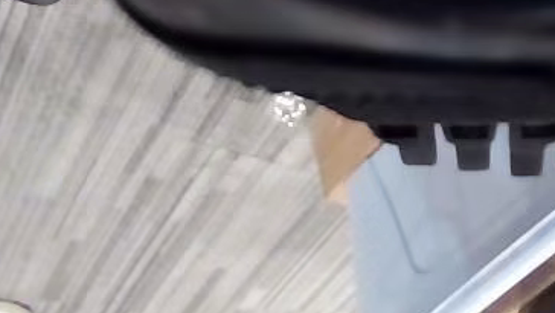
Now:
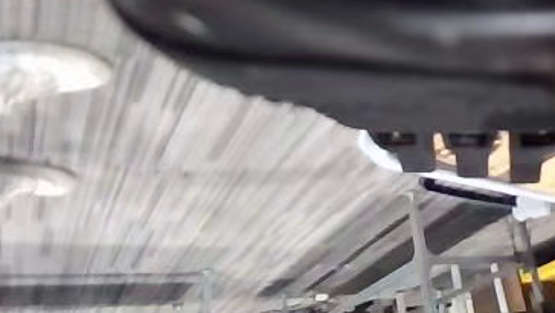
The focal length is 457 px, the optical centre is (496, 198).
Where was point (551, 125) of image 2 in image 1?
on the gripper
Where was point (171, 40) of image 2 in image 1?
on the gripper
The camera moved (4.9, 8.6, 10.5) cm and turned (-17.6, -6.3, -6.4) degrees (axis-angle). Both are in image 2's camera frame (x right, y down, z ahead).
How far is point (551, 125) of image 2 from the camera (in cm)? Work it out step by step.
In image 1: it moves with the camera, so can't triangulate
Depth ~ 7.4 cm
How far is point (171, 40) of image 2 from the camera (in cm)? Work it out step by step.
In image 1: it moves with the camera, so can't triangulate
Depth ~ 4.4 cm
